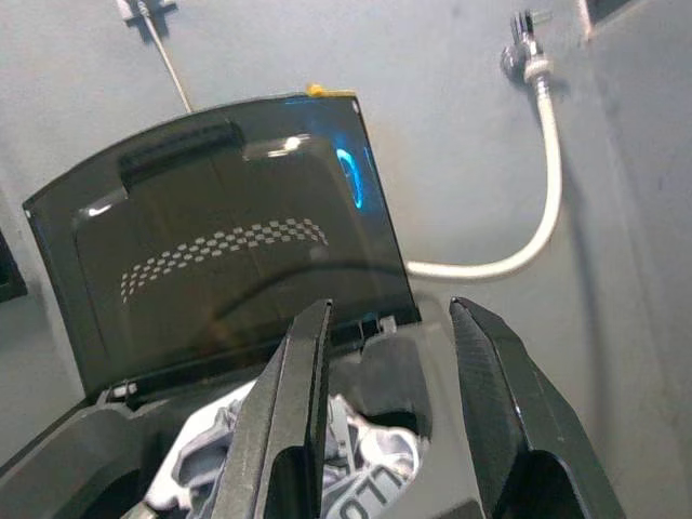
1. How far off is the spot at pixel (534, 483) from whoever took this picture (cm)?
The camera is 6.9 cm from the spot at pixel (534, 483).
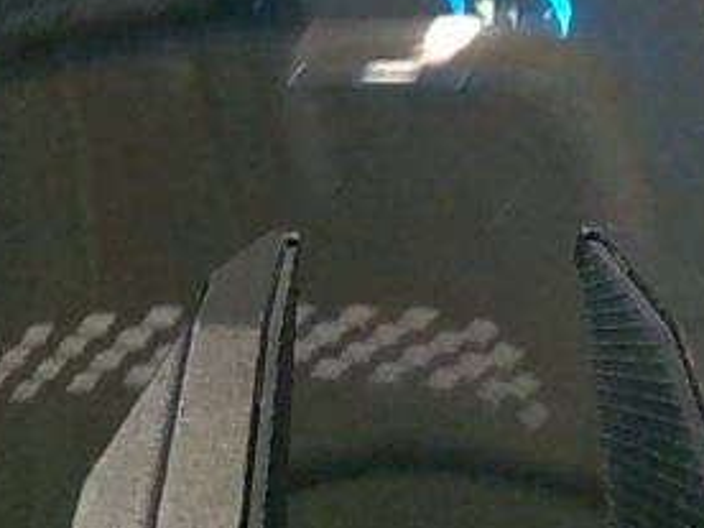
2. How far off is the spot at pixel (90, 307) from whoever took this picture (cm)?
The camera is 38.3 cm from the spot at pixel (90, 307).
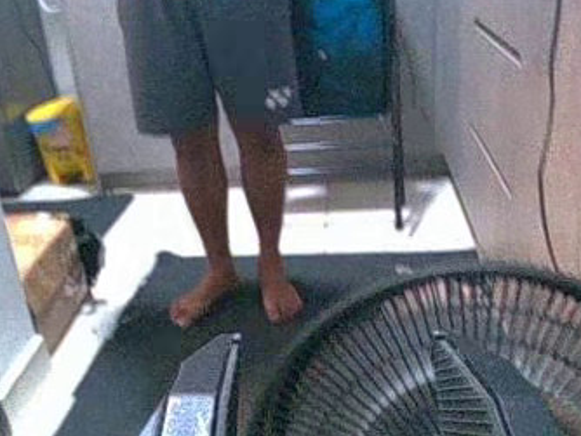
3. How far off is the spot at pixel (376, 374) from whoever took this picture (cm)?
The camera is 50.1 cm from the spot at pixel (376, 374).
